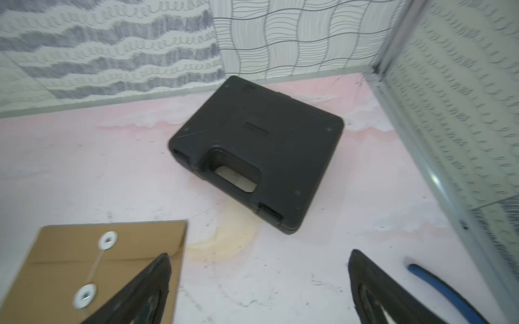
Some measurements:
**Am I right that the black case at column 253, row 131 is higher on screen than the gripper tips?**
yes

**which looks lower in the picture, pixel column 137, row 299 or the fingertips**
pixel column 137, row 299

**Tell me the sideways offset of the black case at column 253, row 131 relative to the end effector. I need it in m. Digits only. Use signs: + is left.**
0.008

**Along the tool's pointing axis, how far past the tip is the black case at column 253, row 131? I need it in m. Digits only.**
0.210

